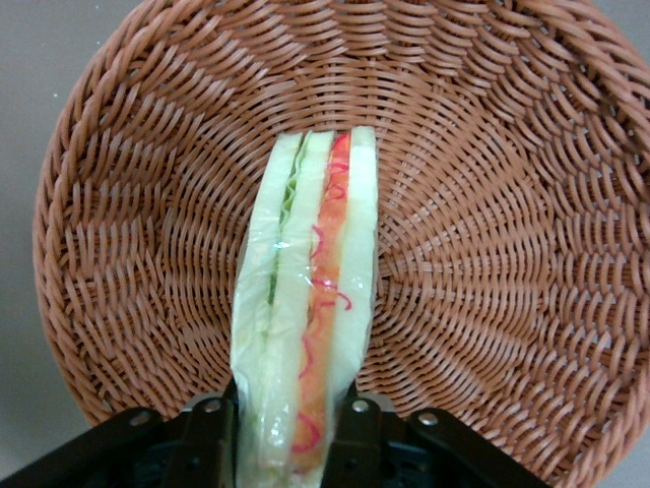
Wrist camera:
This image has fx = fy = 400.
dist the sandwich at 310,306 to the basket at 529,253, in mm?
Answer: 131mm
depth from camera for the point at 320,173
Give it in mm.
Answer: 166mm
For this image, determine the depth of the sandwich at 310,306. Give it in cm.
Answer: 13.3cm
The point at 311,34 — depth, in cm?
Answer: 17.9cm
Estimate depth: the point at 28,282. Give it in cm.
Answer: 24.2cm
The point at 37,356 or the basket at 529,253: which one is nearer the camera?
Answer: the basket at 529,253
